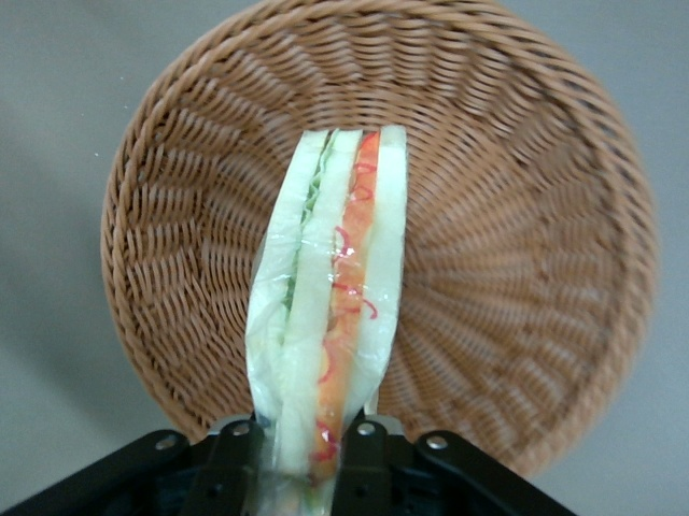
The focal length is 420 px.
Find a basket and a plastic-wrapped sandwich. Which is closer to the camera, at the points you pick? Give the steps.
Basket: pixel (530, 258), depth ≈ 24.8 cm
Plastic-wrapped sandwich: pixel (321, 323), depth ≈ 14.0 cm
Depths: 14.0 < 24.8
Closer: plastic-wrapped sandwich
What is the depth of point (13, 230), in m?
0.300
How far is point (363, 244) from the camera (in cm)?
15.2
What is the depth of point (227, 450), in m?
0.108
